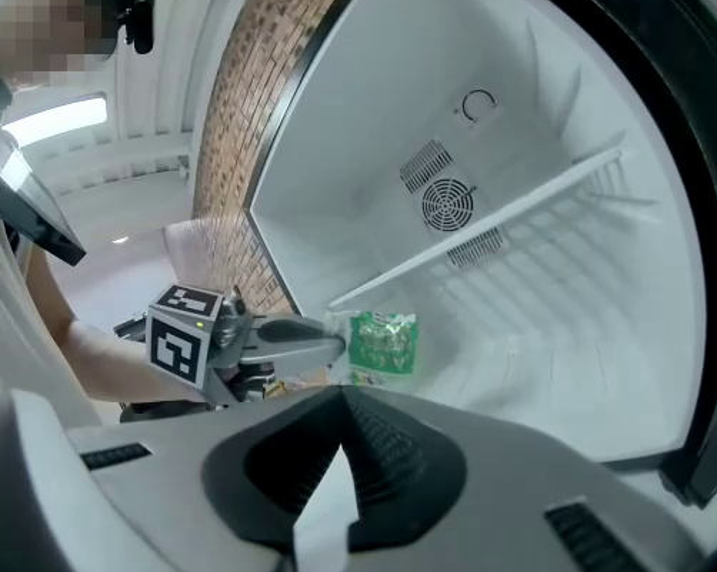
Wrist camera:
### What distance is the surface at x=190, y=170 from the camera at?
54.4 in.

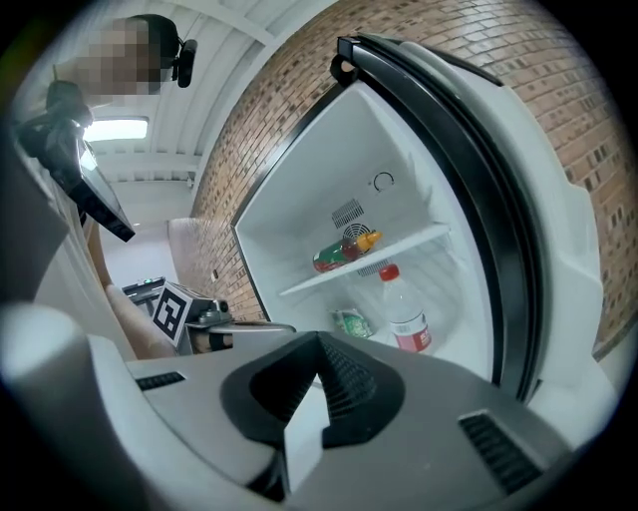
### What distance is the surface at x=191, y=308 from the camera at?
5.6 in.

